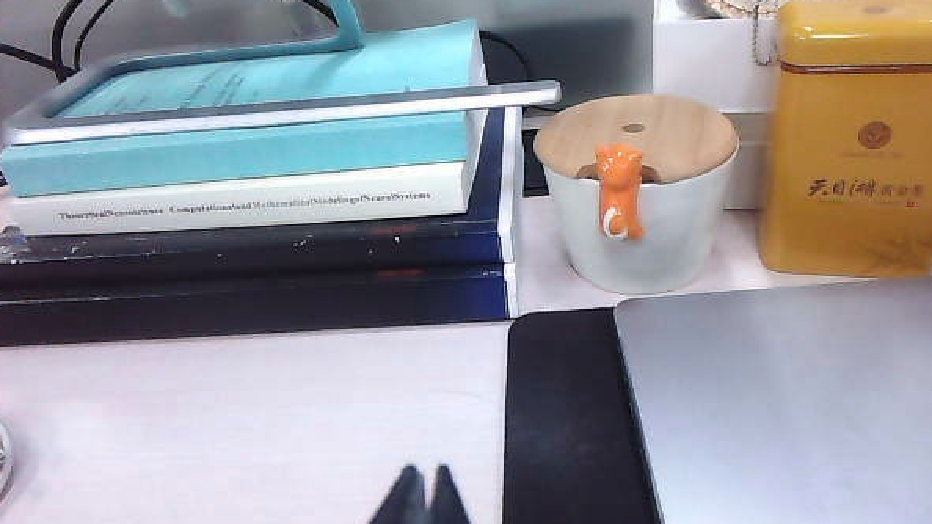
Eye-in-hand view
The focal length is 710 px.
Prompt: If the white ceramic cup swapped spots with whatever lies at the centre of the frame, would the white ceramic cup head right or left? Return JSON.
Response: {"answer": "left"}

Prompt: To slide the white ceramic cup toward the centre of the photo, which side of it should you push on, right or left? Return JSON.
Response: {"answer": "right"}

